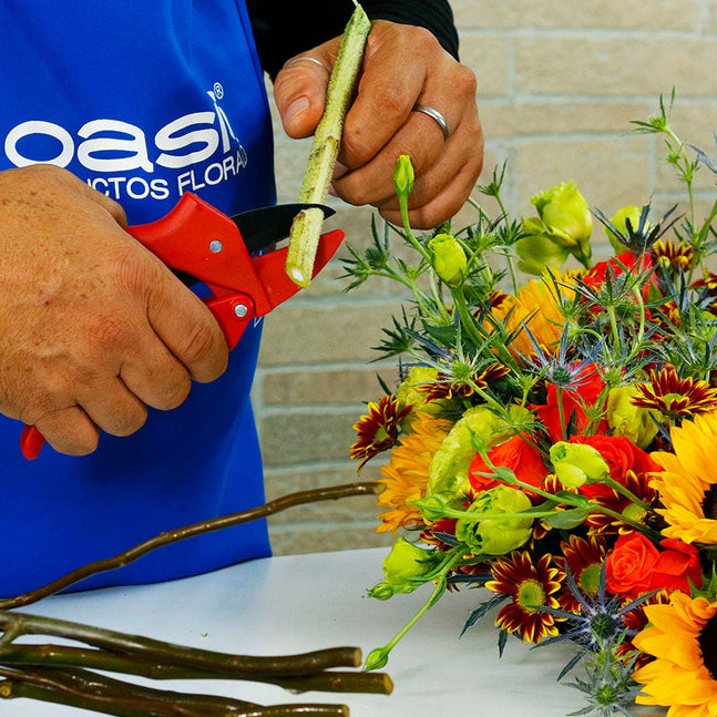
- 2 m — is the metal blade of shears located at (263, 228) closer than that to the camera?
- yep
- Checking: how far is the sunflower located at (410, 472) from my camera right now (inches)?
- about 27.8 in
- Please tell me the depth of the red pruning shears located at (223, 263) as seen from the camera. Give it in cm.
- about 75.1 cm
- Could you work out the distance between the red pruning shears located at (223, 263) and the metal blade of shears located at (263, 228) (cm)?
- about 2.5 cm
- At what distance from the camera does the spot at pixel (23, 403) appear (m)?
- about 0.737 m
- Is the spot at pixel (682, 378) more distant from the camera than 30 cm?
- yep
